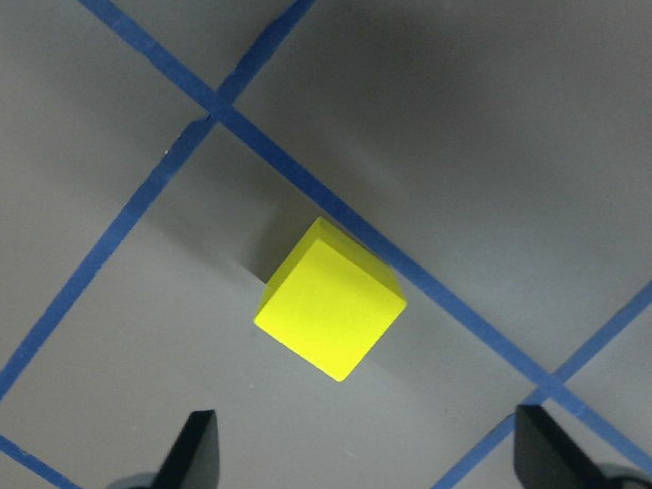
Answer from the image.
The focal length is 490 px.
The spot at pixel (188, 16) is at a depth of 211 mm.
From the lens, the spot at pixel (462, 205) is about 226 mm away.
The camera sees the spot at pixel (118, 190) at a depth of 235 mm.
The distance between the camera and the spot at pixel (306, 187) comes out to 228 mm.
